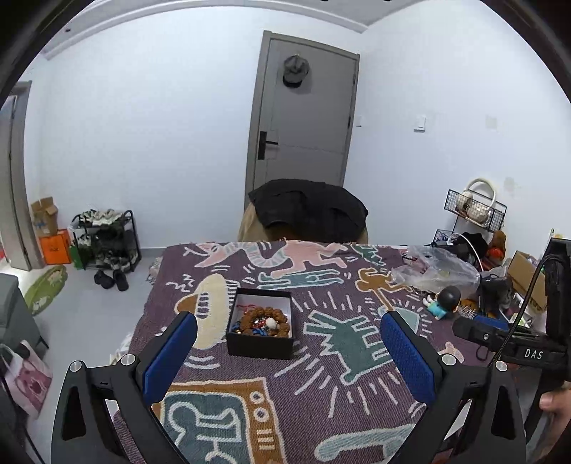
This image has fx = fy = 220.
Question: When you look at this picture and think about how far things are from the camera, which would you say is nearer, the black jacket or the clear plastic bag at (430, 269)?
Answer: The clear plastic bag.

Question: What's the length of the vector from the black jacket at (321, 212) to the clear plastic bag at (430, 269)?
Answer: 48.6 centimetres.

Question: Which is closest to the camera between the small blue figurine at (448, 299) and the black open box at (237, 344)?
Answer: The black open box.

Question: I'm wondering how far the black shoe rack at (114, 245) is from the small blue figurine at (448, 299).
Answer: 211.9 centimetres.

